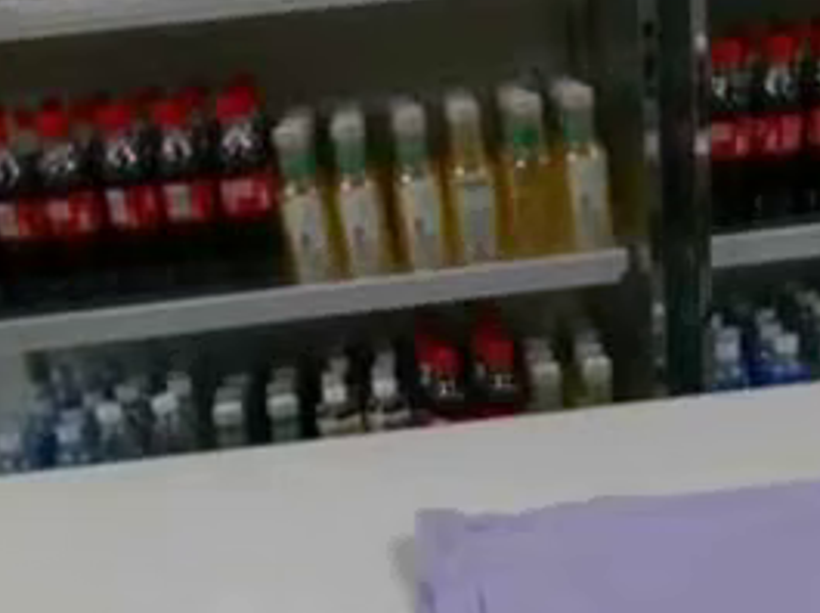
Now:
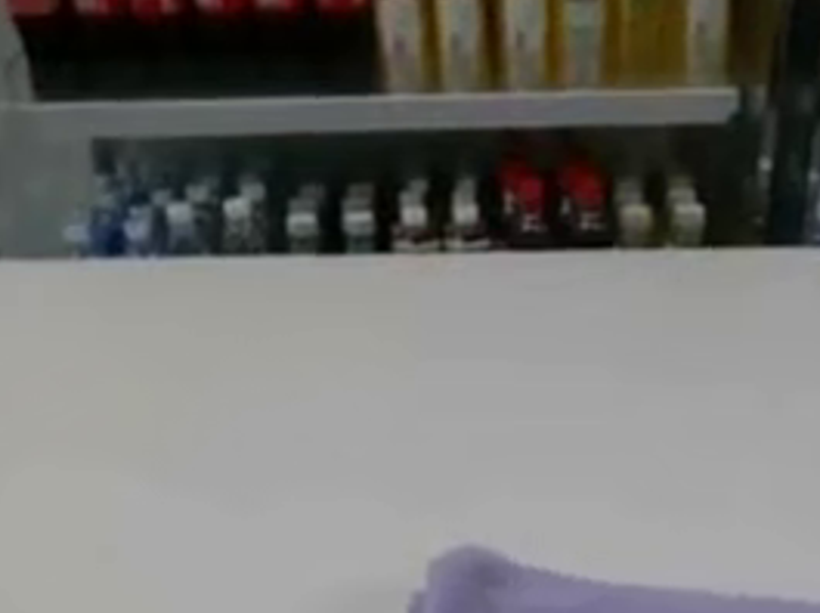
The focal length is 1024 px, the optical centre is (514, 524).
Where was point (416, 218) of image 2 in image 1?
[337, 396]
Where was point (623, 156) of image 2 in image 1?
[531, 318]
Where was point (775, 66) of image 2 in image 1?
[653, 226]
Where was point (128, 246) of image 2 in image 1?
[60, 449]
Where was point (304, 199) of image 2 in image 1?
[230, 389]
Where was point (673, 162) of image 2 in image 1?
[581, 319]
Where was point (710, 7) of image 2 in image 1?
[590, 181]
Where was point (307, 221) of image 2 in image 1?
[233, 409]
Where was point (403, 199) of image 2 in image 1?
[325, 379]
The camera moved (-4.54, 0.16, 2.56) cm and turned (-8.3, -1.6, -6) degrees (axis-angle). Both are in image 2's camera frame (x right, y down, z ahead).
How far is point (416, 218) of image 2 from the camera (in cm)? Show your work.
Same point in image 1: (337, 396)
Lens distortion: small
With the camera's turn undone = (337, 396) rotated by (8.3, 1.6, 6) degrees = (384, 226)
Parallax in x = 384 - 416 = -32 px
Pixels from centre = 384 - 514 = -130 px
Depth = (focal length · move right - pixels from centre · move ahead) / parallax = (1024 · (-4.54) - (-130) · 2.56) / (-32) = (-4648.96 - (-332.8)) / (-32) = -4316.16 / (-32) = 134.9 cm
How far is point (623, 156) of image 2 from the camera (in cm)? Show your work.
Same point in image 1: (531, 318)
Lens distortion: small
With the camera's turn undone = (531, 318) rotated by (8.3, 1.6, 6) degrees = (591, 162)
Parallax in x = 591 - 623 = -32 px
Pixels from centre = 591 - 514 = 77 px
Depth = (focal length · move right - pixels from centre · move ahead) / parallax = (1024 · (-4.54) - 77 · 2.56) / (-32) = (-4648.96 - 197.12) / (-32) = -4846.08 / (-32) = 151.4 cm
